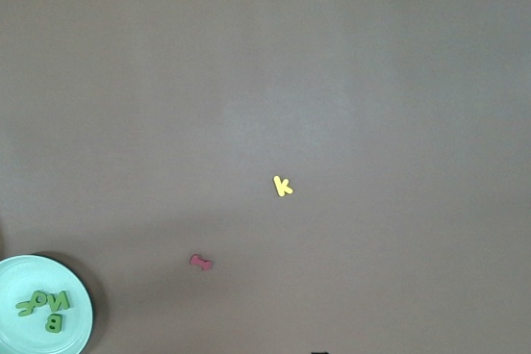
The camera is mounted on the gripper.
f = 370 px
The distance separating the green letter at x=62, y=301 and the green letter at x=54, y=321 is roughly 38 mm.
